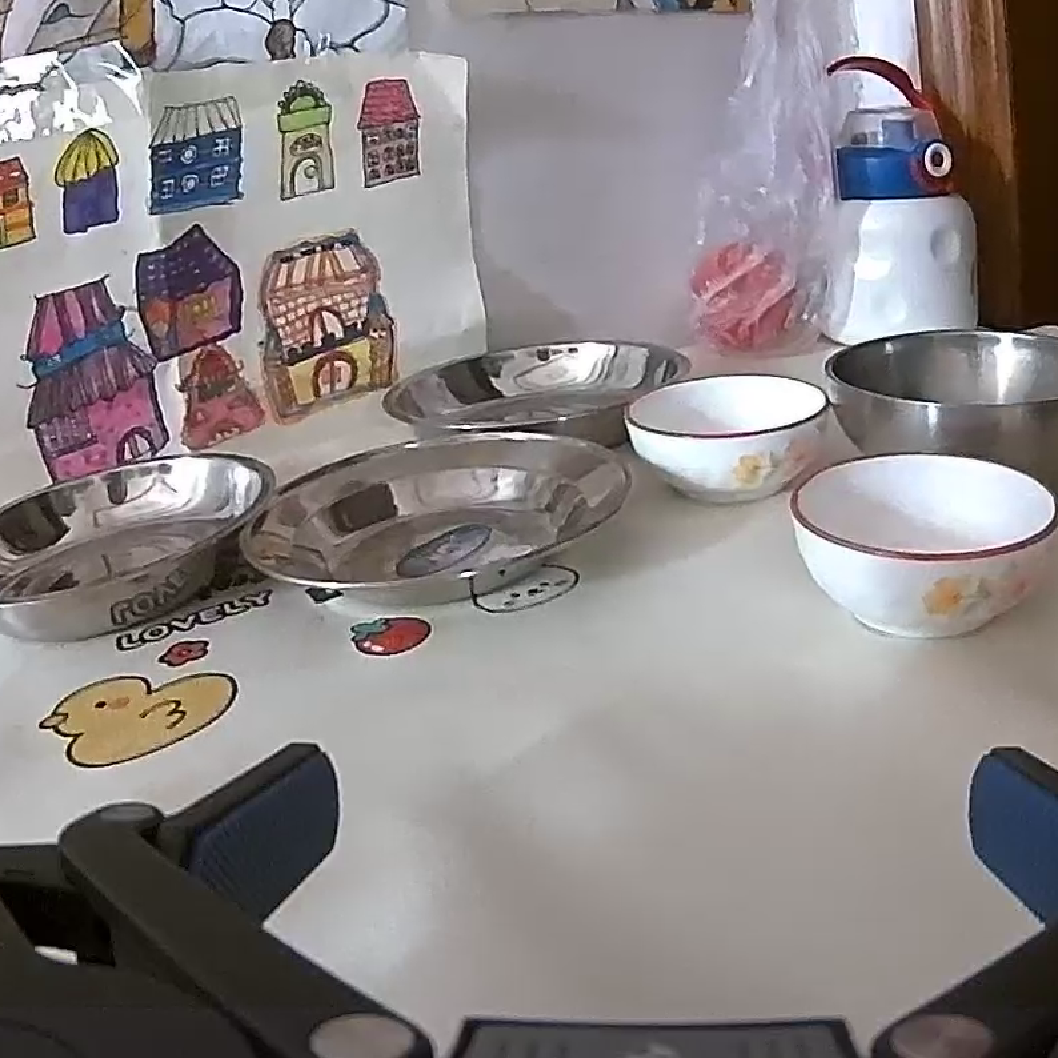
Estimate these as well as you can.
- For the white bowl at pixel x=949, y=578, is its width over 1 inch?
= Yep.
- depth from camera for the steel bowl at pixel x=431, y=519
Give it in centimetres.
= 43.8
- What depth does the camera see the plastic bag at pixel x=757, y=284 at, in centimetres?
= 63.3
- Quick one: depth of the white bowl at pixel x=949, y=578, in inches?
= 11.0
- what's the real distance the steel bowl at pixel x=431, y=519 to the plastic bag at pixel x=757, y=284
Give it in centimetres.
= 29.9
